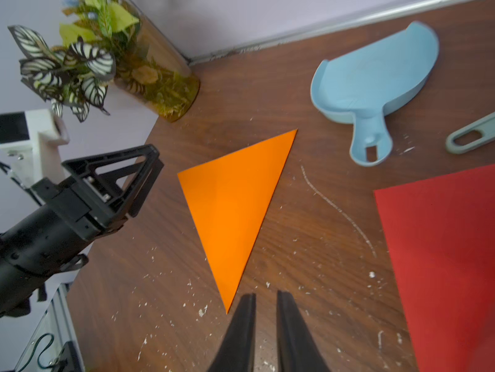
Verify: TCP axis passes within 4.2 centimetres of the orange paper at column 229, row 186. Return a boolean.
false
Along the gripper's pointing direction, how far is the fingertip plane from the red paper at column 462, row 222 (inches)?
3.6 inches
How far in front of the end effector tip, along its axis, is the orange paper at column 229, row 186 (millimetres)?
267 millimetres
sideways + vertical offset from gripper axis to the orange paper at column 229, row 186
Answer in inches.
left: 1.9 inches; down: 3.0 inches
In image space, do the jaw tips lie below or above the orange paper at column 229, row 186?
below
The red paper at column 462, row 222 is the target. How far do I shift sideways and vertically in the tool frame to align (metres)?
right: 0.182 metres; down: 0.022 metres
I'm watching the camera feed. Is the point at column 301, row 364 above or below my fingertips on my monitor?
below
